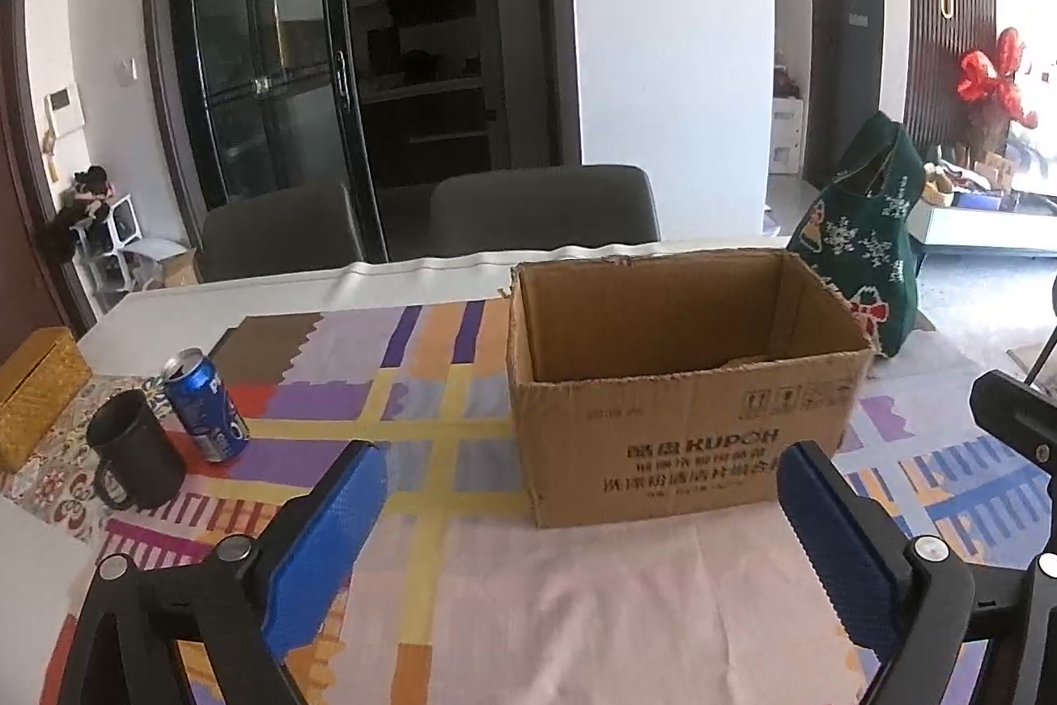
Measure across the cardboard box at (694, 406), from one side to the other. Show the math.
Physical size ≈ 20.3 cm
Edge pixels: (680, 255), (704, 510)
Size in pixels = √((704 - 680)² + (510 - 255)²) = 256 px
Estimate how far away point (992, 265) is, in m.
2.174
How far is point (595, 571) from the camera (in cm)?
32.1
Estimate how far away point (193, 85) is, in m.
1.303
